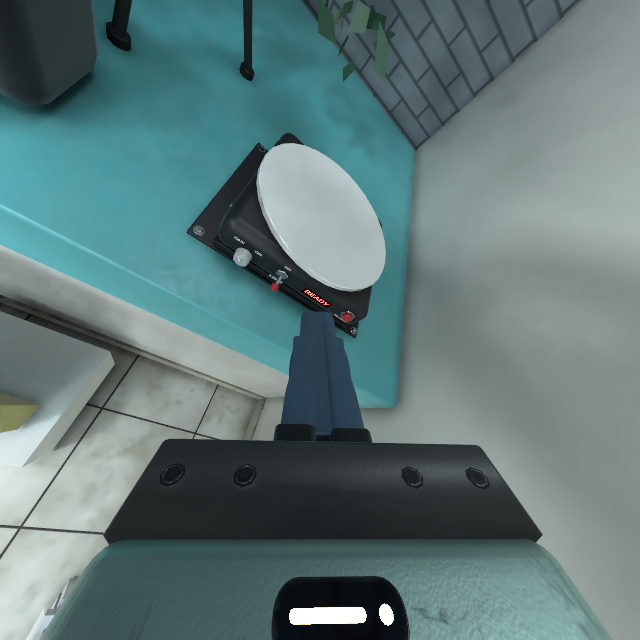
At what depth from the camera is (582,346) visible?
0.350 metres

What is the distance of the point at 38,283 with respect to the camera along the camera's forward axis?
56.1 centimetres

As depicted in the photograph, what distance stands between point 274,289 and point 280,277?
0.075 ft

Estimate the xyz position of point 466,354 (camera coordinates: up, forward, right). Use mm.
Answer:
(-70, 480, 298)

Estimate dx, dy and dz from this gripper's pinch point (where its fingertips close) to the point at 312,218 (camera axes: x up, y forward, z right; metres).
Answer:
(0.176, 0.237, -0.011)

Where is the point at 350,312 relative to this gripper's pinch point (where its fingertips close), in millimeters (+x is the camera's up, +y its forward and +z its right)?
(15, 268, 59)

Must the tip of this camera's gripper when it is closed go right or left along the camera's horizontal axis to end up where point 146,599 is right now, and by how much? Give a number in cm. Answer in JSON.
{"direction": "left", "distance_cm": 2.2}

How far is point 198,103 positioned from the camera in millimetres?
448

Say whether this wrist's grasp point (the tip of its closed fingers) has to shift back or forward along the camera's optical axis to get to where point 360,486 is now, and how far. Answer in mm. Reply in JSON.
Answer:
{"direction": "back", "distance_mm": 118}

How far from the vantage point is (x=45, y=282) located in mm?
545

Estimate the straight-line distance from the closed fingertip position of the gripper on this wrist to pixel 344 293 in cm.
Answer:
26.5

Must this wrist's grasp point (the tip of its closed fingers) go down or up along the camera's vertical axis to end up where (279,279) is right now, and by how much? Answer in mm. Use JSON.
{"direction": "up", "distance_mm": 68}

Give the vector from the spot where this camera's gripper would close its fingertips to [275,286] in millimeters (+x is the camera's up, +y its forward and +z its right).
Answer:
(56, 213, -70)

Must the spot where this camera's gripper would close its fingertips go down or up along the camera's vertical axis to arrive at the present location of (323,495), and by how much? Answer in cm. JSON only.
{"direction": "down", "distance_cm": 3.4}

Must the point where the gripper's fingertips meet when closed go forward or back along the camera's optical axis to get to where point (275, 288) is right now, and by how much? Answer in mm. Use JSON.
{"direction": "forward", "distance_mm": 214}

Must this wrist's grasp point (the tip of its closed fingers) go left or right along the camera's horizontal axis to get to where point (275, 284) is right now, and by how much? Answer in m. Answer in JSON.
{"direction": "left", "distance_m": 0.070}

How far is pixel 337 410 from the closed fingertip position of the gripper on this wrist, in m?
0.092

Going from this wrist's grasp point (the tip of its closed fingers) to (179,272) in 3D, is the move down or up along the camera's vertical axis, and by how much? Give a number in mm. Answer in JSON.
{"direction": "up", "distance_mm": 70}
